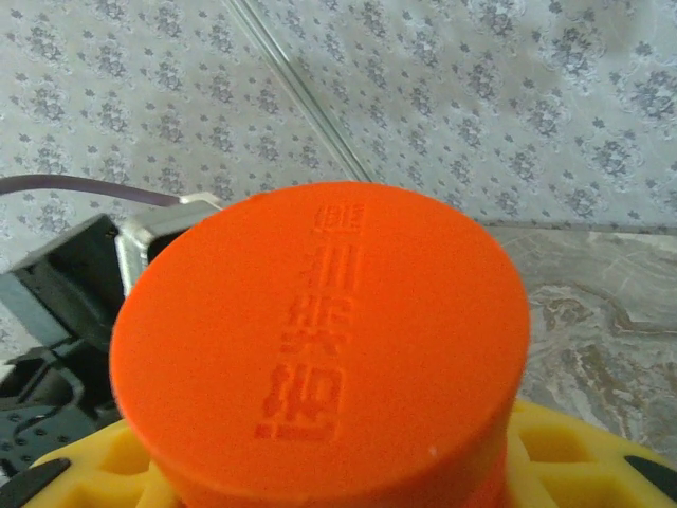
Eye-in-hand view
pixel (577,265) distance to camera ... 51 cm.
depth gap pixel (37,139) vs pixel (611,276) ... 16 cm.
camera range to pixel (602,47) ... 39 cm.
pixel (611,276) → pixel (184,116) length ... 68 cm.
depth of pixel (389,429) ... 4 cm.
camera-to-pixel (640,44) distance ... 36 cm.
